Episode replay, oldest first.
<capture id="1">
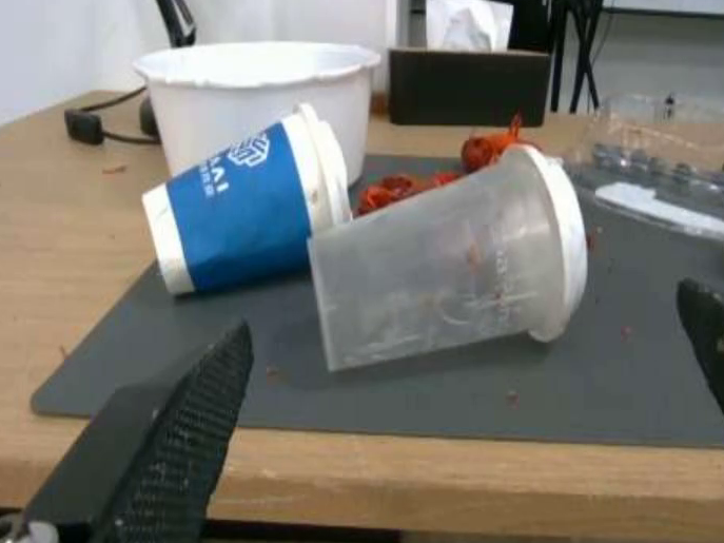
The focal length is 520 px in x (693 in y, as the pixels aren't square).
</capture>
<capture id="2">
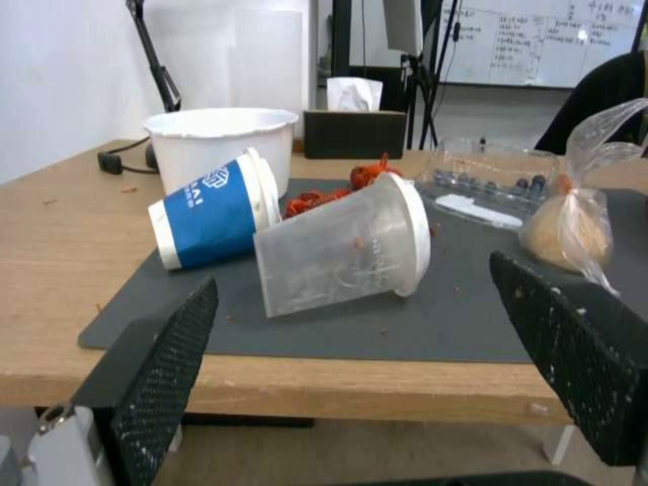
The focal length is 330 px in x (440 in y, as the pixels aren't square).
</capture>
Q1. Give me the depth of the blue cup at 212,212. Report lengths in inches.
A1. 13.2

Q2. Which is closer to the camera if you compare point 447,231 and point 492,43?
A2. point 447,231

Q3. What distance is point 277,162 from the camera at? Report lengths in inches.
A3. 18.8

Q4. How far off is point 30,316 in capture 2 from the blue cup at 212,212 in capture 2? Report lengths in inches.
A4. 6.9

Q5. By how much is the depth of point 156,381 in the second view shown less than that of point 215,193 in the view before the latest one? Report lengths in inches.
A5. 10.4

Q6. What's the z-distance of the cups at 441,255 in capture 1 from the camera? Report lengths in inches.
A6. 10.5

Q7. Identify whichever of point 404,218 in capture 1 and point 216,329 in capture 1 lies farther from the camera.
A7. point 216,329 in capture 1

